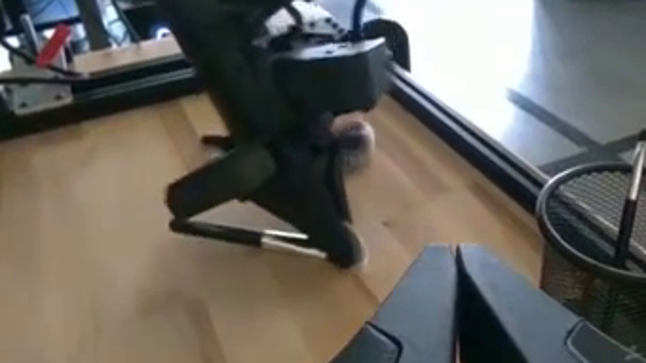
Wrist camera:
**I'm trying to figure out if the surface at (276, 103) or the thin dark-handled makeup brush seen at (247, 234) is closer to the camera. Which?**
It's the surface at (276, 103).

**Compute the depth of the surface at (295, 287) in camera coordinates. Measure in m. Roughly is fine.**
It's 0.40 m away.

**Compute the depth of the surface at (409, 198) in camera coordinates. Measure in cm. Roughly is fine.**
It's roughly 47 cm from the lens.

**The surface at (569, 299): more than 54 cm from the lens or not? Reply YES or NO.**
NO

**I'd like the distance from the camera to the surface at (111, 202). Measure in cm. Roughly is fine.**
Roughly 51 cm.

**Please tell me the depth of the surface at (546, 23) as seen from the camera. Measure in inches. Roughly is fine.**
I'd estimate 115 in.

